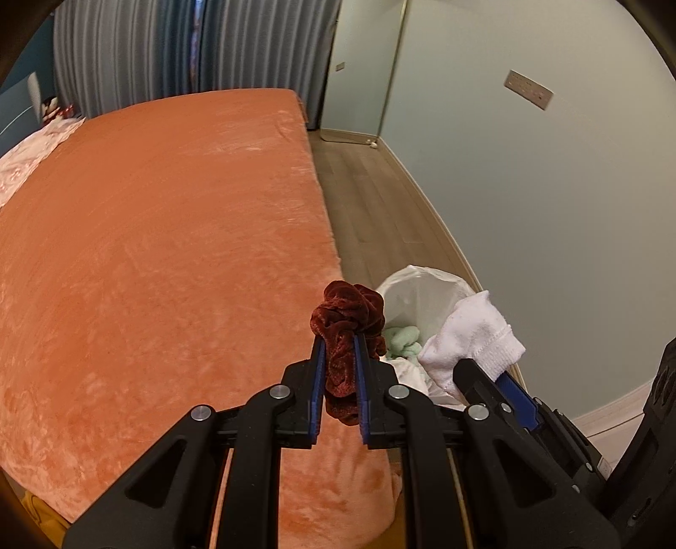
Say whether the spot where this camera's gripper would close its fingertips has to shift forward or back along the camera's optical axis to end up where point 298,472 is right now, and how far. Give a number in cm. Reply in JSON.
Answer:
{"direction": "forward", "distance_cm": 10.9}

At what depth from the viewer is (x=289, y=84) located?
1.497 m

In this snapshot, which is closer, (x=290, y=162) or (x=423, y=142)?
(x=290, y=162)

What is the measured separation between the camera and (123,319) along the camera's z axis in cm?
30.4

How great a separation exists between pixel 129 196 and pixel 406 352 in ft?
2.485

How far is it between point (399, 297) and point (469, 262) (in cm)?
89.6

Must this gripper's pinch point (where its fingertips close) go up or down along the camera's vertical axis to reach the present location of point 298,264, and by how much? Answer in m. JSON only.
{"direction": "up", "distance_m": 0.050}

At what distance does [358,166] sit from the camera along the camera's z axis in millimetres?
1678

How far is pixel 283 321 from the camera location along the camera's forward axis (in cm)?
36.5

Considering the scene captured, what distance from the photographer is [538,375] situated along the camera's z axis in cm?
75.3

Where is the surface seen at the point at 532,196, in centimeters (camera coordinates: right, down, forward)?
(74.6, -29.9, 76.5)

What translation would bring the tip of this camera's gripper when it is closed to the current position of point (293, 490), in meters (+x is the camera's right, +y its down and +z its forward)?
(-0.053, 0.220, 0.094)

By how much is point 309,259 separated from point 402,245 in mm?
903

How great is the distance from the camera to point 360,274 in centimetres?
109.3

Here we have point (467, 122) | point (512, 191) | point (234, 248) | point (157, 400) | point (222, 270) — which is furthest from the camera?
point (467, 122)

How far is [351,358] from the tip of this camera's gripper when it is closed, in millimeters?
18

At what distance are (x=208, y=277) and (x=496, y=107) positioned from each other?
1.258 meters

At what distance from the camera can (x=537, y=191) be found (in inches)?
29.11

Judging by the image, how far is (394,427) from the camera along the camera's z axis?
0.210ft

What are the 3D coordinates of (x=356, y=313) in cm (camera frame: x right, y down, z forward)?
(0.8, 1.9, 12.4)

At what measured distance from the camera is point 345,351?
4.52 inches

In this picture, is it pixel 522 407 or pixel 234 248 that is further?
pixel 234 248

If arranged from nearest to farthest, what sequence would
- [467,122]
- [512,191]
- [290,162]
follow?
[290,162] → [512,191] → [467,122]

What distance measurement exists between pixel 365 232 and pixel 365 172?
614mm

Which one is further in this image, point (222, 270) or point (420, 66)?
point (420, 66)

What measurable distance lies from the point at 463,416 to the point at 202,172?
695 millimetres

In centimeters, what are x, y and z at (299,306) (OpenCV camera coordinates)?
(-6.0, 4.8, 38.6)
